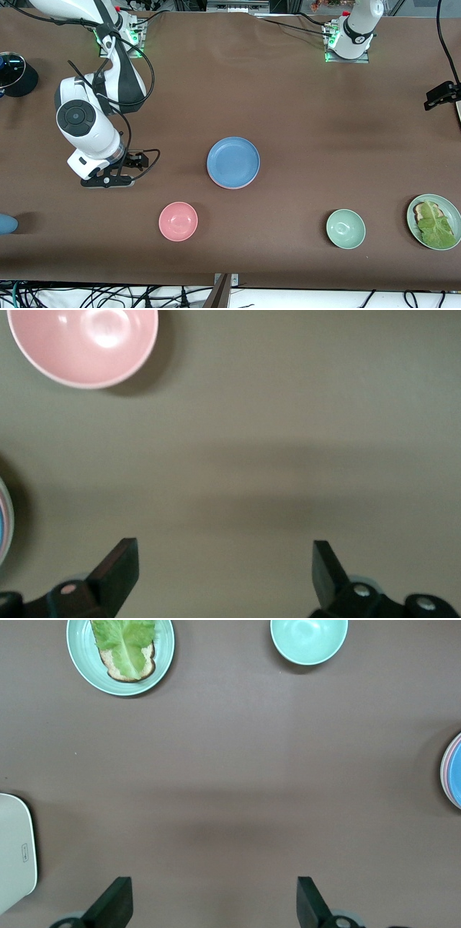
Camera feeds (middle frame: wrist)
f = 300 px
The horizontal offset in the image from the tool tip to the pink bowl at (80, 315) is 16.5 centimeters to the left.
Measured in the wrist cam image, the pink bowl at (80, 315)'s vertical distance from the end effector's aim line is 17.2 centimeters up.
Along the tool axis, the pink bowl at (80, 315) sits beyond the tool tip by 17.2 centimeters.
